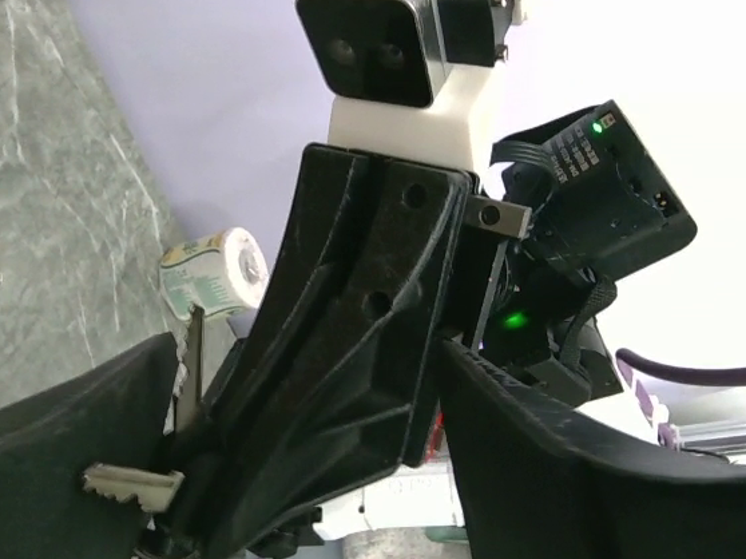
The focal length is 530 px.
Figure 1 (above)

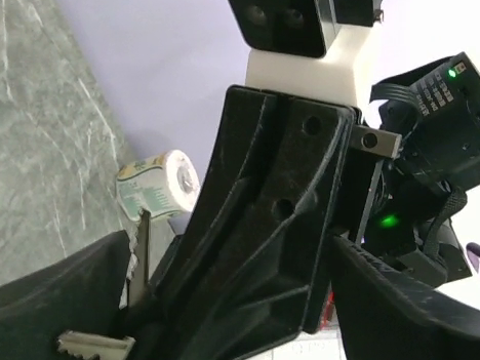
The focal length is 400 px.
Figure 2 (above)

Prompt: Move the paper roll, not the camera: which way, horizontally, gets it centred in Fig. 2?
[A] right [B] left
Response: A

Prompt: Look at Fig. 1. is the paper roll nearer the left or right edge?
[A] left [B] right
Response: A

